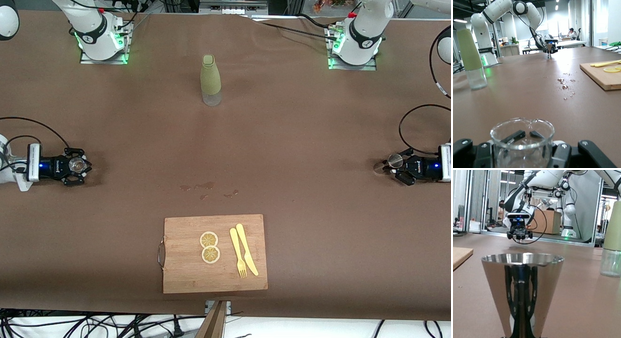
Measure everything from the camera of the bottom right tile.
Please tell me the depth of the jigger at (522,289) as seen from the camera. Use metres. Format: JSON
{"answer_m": 0.118}
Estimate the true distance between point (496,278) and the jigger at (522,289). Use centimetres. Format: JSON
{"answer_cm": 1.5}
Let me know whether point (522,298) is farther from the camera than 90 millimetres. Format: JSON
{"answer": true}
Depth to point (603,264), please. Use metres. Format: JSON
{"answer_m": 0.780}
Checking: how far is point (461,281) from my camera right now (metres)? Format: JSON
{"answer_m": 0.503}
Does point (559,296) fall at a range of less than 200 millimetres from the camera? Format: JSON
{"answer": false}
